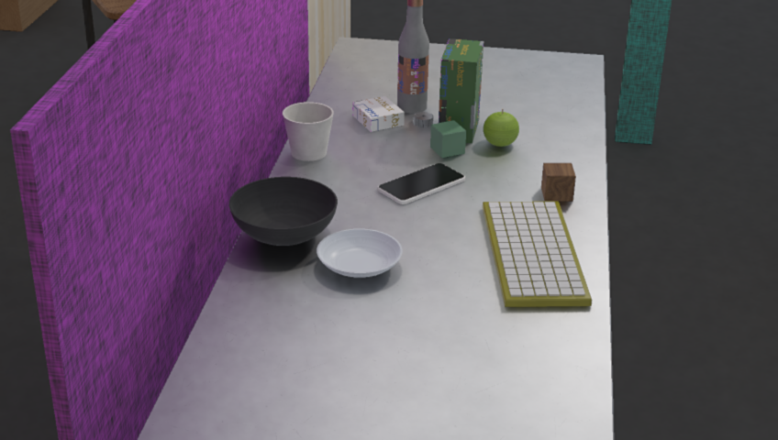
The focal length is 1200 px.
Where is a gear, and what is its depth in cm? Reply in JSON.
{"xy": [423, 119], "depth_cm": 229.8}
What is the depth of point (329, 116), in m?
2.15
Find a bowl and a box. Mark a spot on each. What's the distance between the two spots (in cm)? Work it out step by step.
Bowl: at (359, 252), depth: about 189.3 cm
Box: at (378, 114), depth: about 228.5 cm
Gap in the image plane: about 25.5 cm
Depth gap = 228.5 - 189.3 = 39.2 cm
Straight-line distance = sqrt(gap in the image plane^2 + depth gap^2) = sqrt(25.5^2 + 39.2^2) = 46.8 cm
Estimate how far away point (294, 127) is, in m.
2.13
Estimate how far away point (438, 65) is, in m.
2.57
